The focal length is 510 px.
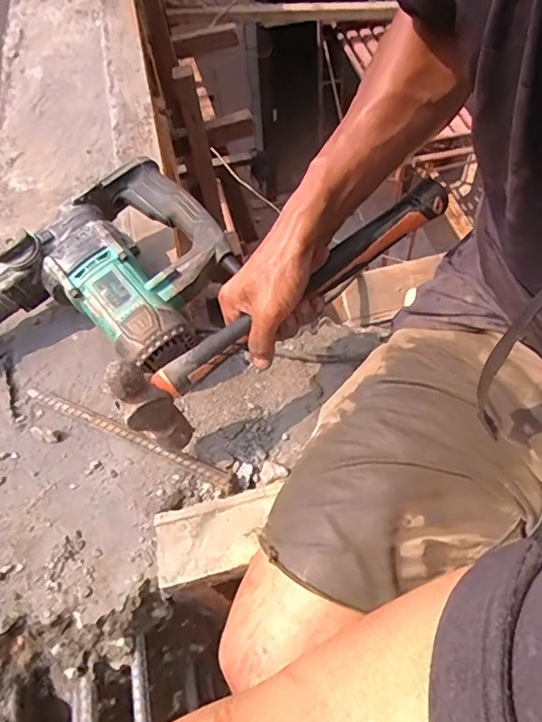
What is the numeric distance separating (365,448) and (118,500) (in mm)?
261

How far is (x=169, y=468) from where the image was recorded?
0.532 meters

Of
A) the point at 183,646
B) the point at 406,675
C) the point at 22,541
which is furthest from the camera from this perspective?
the point at 183,646

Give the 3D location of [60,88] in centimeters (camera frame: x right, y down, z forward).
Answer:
(-38.5, -49.9, 93.4)

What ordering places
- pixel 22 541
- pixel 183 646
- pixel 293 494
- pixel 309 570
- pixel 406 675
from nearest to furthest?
1. pixel 406 675
2. pixel 309 570
3. pixel 293 494
4. pixel 22 541
5. pixel 183 646

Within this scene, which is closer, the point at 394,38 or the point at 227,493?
the point at 394,38

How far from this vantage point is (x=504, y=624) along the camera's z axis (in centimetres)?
10.4

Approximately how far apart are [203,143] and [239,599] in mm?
1472

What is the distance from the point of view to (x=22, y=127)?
89.2cm

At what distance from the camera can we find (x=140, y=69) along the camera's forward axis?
3.014 feet

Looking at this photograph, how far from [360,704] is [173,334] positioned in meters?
0.449

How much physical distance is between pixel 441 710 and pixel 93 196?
615mm

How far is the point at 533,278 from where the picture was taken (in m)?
0.334

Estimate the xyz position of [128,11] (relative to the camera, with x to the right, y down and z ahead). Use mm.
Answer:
(-294, -722, 1056)

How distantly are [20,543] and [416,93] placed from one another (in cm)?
54.7

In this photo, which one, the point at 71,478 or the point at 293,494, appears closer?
the point at 293,494

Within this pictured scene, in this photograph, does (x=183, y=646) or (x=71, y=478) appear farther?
(x=183, y=646)

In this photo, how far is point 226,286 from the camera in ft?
1.514

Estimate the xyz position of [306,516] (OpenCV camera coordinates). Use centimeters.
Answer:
(2.8, 12.2, 40.1)

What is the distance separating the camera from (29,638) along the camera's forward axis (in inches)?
18.47

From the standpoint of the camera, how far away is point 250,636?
37.5cm

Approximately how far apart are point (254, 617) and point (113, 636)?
0.164 m

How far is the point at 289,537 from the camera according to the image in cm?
40.2
